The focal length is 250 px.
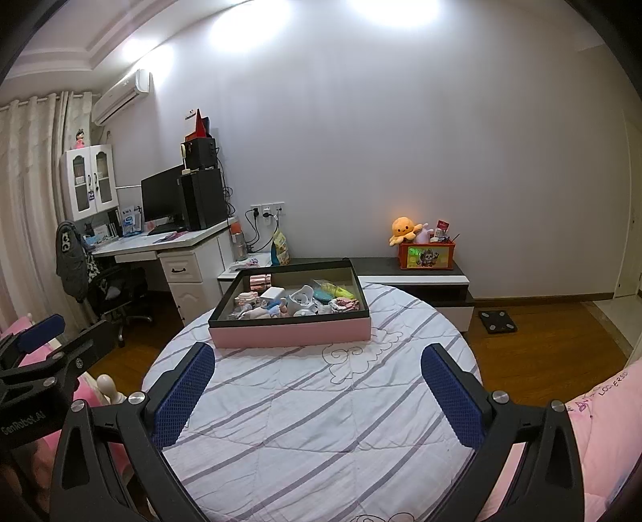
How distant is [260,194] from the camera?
156.1cm

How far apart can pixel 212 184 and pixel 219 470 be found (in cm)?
154.0

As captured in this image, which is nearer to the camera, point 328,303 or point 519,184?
point 328,303

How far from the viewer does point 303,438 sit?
24.3 cm

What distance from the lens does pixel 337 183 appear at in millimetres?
1442

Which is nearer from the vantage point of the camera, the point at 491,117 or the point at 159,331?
the point at 491,117

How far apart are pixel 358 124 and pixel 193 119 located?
3.332 ft

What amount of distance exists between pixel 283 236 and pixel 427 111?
1.23 meters

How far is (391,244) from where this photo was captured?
1.35m

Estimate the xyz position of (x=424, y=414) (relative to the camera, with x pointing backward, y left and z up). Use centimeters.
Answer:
(-24.6, -13.1, -16.9)

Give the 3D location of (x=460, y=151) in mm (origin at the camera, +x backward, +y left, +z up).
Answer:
(-1195, -885, 760)

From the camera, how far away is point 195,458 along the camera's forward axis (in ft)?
0.68

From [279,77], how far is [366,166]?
0.84 m

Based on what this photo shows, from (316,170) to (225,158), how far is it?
2.132 ft

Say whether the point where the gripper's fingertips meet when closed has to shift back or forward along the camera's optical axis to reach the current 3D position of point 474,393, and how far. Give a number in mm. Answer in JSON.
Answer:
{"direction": "back", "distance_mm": 62}

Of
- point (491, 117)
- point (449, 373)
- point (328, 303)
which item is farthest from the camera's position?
point (491, 117)

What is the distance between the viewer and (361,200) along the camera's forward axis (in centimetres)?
145.6

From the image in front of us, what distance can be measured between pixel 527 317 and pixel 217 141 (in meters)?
2.58

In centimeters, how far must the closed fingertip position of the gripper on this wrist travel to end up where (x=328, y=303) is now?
38.2

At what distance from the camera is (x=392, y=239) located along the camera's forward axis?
1.38 m

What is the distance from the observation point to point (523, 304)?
1.44 meters

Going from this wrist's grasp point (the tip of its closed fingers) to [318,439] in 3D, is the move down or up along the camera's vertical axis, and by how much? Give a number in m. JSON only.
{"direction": "down", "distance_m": 0.151}

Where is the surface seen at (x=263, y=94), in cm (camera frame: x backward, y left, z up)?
(-127.7, 34.2, 117.9)

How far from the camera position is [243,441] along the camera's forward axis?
0.782ft

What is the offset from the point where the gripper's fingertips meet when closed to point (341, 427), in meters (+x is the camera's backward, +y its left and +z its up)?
(-0.124, -0.029, -0.143)

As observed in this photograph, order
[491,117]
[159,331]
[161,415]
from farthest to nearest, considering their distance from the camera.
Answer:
[159,331] > [491,117] > [161,415]

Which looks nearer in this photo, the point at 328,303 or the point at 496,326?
the point at 328,303
